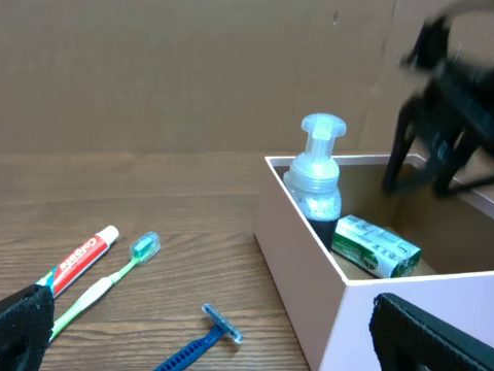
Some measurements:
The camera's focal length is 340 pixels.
What is the lateral distance, with direction, from the gripper tips to the green toothbrush at pixel column 144, row 248? Measure in m. Tell me briefly.
Just about 0.070 metres left.
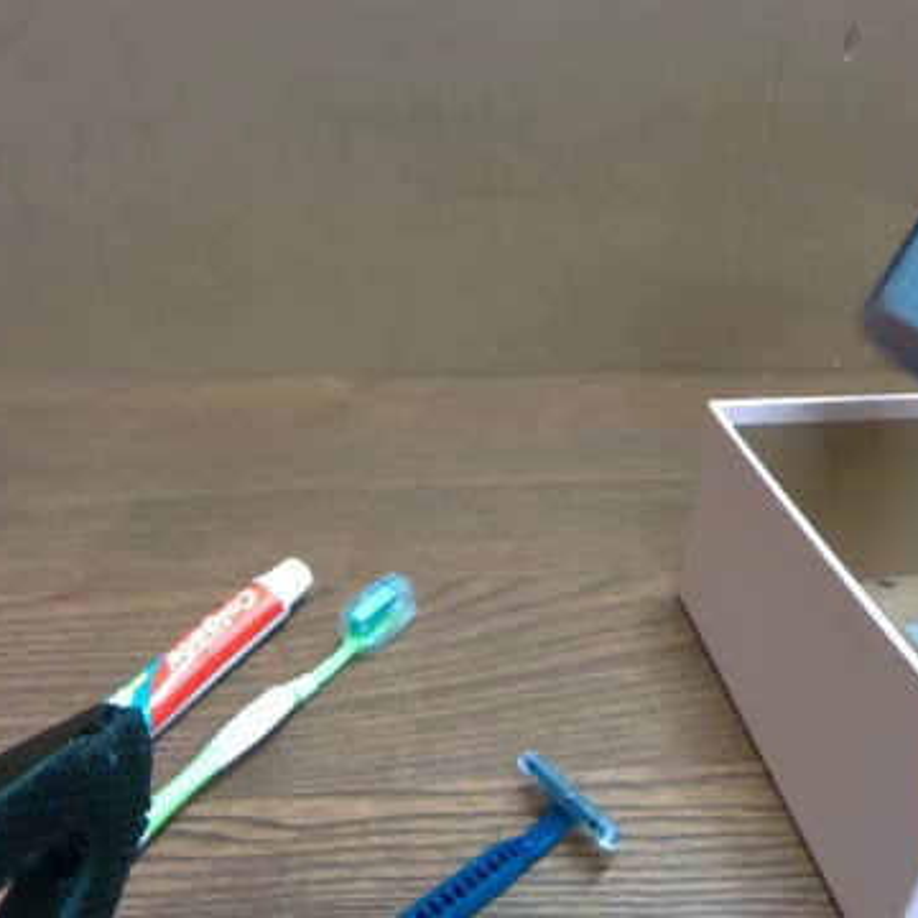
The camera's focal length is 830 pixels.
What is the lateral distance, with direction, from the gripper tips to the green toothbrush at pixel column 376, row 613? Measure in m. Tell me briefly.
Just about 0.070 metres left.
